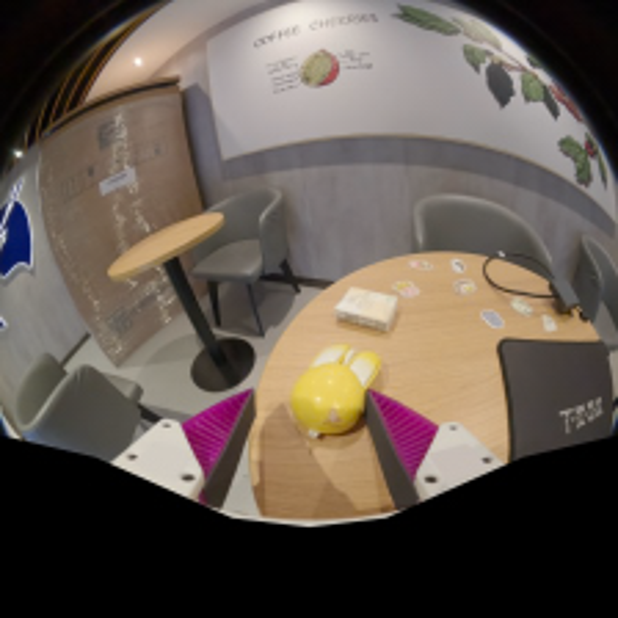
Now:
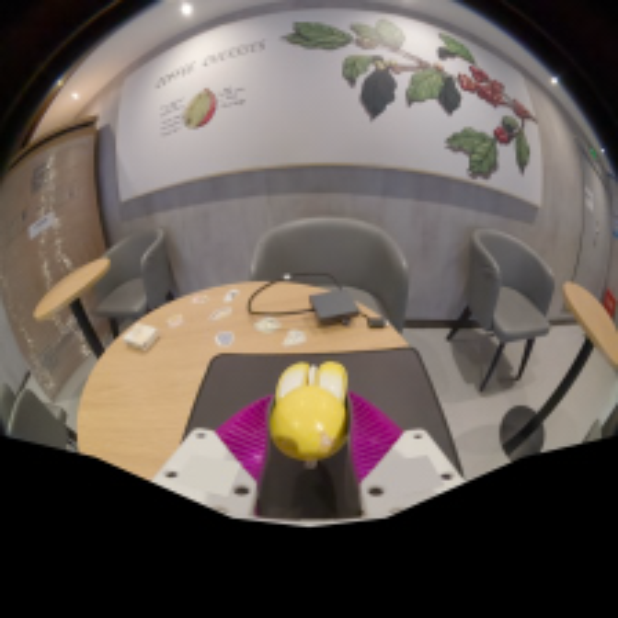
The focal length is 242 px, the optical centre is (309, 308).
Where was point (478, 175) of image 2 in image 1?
[582, 182]
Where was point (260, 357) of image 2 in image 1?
[539, 344]
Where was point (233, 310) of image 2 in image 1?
[475, 284]
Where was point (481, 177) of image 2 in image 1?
[583, 185]
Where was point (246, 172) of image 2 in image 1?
[381, 137]
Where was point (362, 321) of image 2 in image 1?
[576, 314]
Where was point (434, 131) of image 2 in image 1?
[547, 131]
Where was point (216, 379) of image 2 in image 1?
[516, 371]
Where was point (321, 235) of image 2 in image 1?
[469, 214]
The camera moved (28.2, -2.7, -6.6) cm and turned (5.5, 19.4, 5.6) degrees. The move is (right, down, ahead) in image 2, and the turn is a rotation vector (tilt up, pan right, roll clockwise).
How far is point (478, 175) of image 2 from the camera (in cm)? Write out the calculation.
In image 1: (582, 182)
Lens distortion: too large to triangulate
Depth by eye ≈ 92.8 cm
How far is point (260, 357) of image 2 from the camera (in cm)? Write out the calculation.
In image 1: (539, 344)
Lens distortion: too large to triangulate
Depth by eye ≈ 33.4 cm
